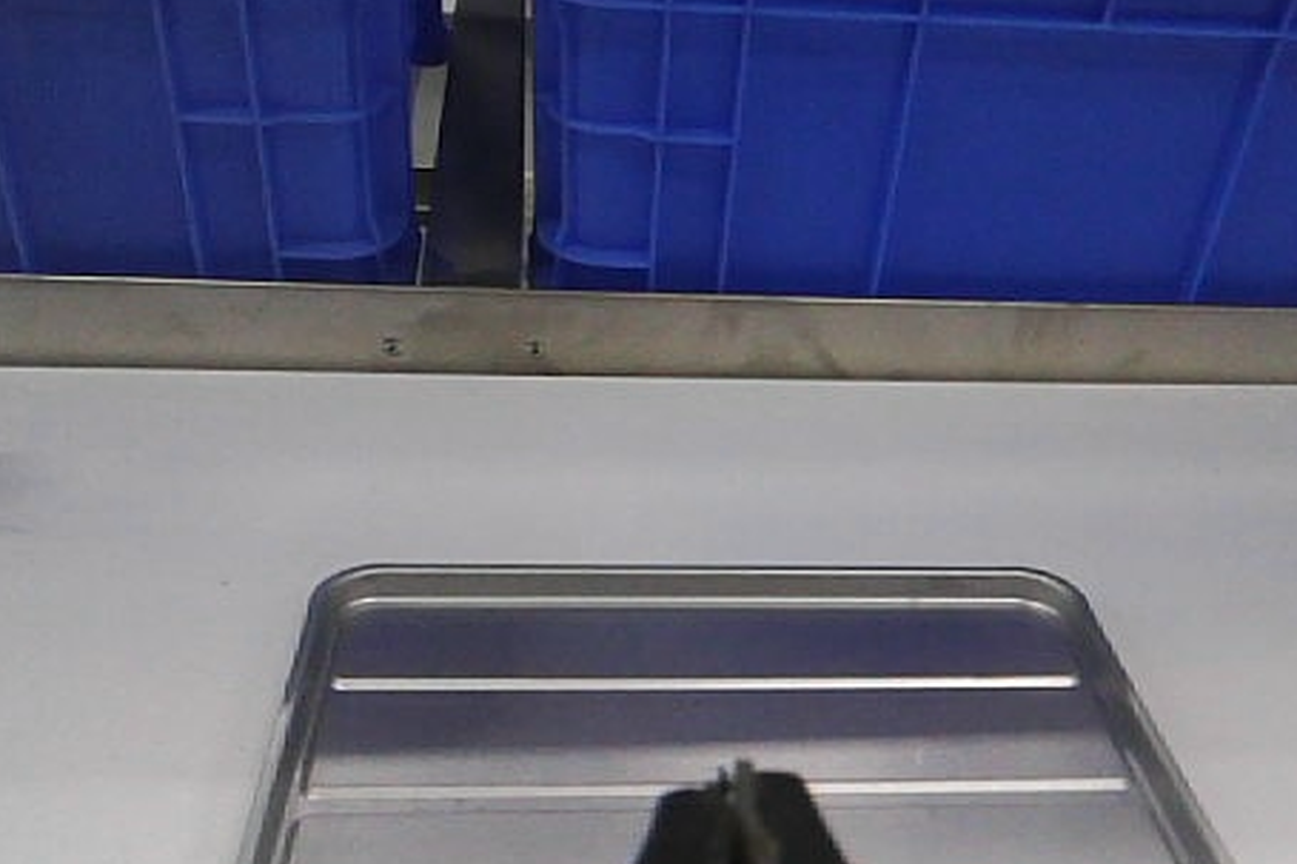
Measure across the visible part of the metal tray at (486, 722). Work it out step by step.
Physical size: about 24.2 cm
Opposite edges: (272, 758), (1170, 758)
Size in pixels = 1170 - 272 = 898 px
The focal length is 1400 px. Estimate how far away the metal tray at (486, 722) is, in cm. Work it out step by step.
Depth = focal length * physical size / size in pixels = 1400 * 24.2 / 898 = 37.7 cm
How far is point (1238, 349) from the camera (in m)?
0.609
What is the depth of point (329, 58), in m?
0.510
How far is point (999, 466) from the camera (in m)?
0.542
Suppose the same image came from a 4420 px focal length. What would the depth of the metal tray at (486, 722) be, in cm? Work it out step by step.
Depth = focal length * physical size / size in pixels = 4420 * 24.2 / 898 = 119.1 cm
